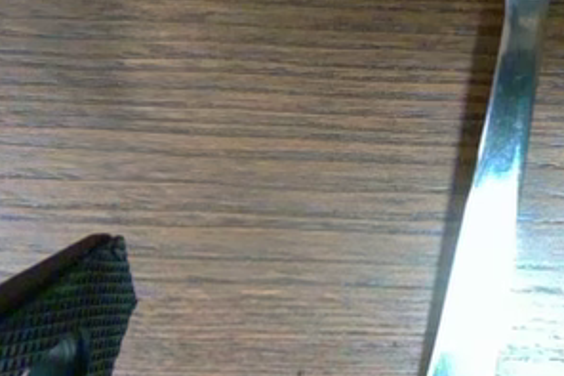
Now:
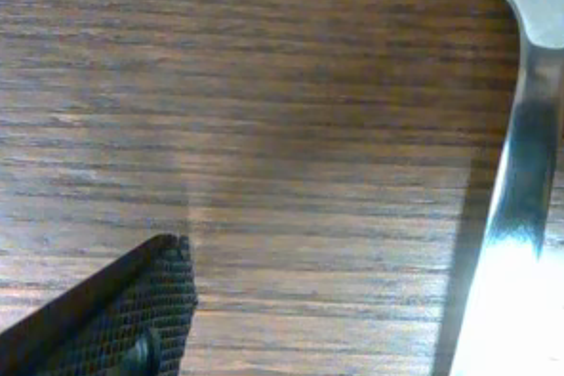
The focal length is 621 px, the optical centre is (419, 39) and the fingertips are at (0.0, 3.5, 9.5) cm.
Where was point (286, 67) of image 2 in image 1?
[313, 18]
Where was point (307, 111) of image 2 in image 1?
[330, 55]
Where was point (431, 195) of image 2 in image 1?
[434, 126]
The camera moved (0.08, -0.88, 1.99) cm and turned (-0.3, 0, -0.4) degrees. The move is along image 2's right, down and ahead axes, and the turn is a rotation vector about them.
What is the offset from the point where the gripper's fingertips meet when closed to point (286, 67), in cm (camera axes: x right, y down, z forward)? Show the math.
Match in image 1: (313, 18)
Lens distortion: small
Corrected for the turn = (313, 18) rotated by (0.3, 0, 0.4) degrees = (313, 14)
Parallax in y = 14 - 67 = -53 px
Pixels from centre = 14 - 39 = -25 px
Depth = (focal length * move down - pixels from centre * move ahead) / parallax = (621 * (-0.88) - (-25) * 1.99) / (-53) = (-546.48 - (-49.75)) / (-53) = -496.73 / (-53) = 9.4 cm
Right of the camera = (x - centre x) * depth / focal length = (286 - 419) * 9.4 / 621 = -2.0 cm
Down from the camera = (y - centre y) * depth / focal length = (67 - 39) * 9.4 / 621 = 0.4 cm
From the fingertips = (right, down, depth) - fingertips = (-2.0, 0.4, 9.4) - (0.0, 3.5, 9.5) = (-2.0, -3.1, -0.1) cm
Between the fingers? no
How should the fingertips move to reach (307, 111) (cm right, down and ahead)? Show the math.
Match in image 1: (330, 55)
Lens distortion: small
Corrected for the turn = (330, 55) rotated by (0.3, 0, 0.4) degrees = (330, 51)
Parallax in y = 51 - 111 = -60 px
Pixels from centre = 51 - 39 = 12 px
Depth = (focal length * move down - pixels from centre * move ahead) / parallax = (621 * (-0.88) - 12 * 1.99) / (-60) = (-546.48 - 23.88) / (-60) = -570.36 / (-60) = 9.5 cm
Right of the camera = (x - centre x) * depth / focal length = (307 - 419) * 9.5 / 621 = -1.7 cm
Down from the camera = (y - centre y) * depth / focal length = (111 - 39) * 9.5 / 621 = 1.1 cm
From the fingertips = (right, down, depth) - fingertips = (-1.7, 1.1, 9.5) - (0.0, 3.5, 9.5) = (-1.7, -2.4, 0.0) cm
Between the fingers? no
